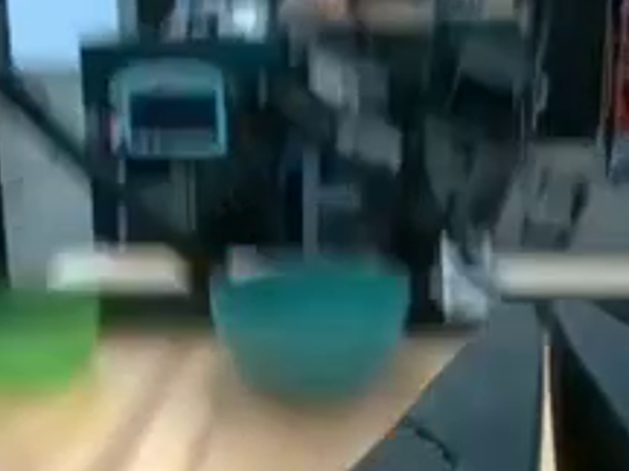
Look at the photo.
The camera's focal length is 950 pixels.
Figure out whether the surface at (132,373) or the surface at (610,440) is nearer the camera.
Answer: the surface at (610,440)
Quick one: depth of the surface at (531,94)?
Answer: 65.1cm
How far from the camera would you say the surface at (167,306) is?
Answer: 86.2cm
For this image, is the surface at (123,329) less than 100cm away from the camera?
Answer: yes
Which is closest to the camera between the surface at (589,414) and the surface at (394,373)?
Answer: the surface at (589,414)
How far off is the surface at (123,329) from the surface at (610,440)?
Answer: 80.2cm
